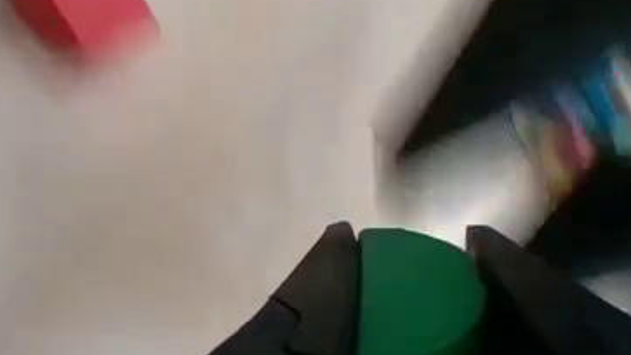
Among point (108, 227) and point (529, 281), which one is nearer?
point (529, 281)

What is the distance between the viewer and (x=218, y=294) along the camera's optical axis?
0.692 feet

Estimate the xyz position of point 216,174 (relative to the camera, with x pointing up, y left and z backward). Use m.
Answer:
(0.001, 0.037, -0.219)

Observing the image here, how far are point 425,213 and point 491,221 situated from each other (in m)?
0.07

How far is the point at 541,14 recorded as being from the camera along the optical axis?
0.294ft

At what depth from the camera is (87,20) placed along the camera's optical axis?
0.565 ft

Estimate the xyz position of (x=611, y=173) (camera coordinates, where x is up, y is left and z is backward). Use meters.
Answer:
(0.001, -0.072, -0.132)

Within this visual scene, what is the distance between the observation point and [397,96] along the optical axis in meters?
0.30

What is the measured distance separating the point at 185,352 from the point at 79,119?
85 millimetres

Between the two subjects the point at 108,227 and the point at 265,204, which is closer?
the point at 108,227

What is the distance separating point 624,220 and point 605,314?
0.06 metres

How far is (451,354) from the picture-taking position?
0.08 m

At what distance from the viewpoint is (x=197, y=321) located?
20.4 centimetres

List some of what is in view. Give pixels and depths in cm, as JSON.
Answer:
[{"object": "small green cylinder", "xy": [411, 314], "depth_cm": 8.0}]

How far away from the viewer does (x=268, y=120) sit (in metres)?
0.24

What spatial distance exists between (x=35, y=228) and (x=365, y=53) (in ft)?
0.59

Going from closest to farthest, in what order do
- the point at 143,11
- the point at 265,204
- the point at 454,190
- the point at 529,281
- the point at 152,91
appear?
1. the point at 529,281
2. the point at 143,11
3. the point at 152,91
4. the point at 265,204
5. the point at 454,190

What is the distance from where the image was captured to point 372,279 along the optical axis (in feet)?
0.28
